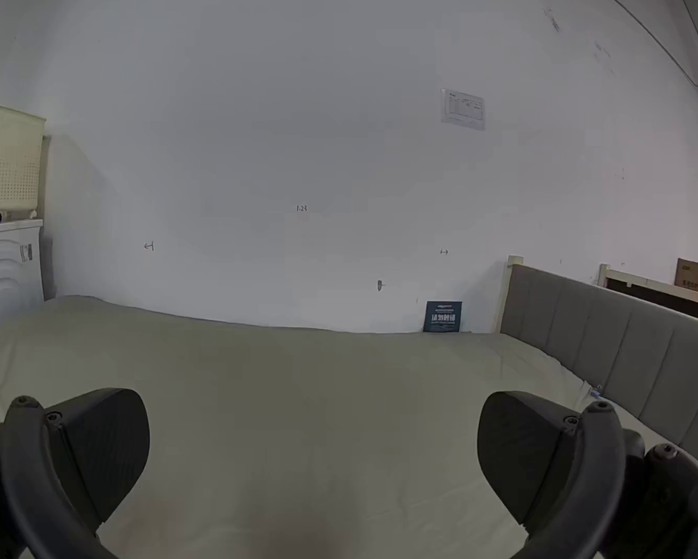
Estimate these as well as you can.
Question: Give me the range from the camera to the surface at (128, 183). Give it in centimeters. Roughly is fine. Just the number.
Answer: 97

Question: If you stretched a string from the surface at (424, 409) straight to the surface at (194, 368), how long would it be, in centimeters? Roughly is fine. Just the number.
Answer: 60

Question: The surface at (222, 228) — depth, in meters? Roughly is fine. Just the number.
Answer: 1.08

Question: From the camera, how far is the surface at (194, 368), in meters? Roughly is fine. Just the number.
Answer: 0.72

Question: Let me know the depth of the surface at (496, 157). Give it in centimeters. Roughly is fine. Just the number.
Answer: 117

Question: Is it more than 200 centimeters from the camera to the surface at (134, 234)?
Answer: no

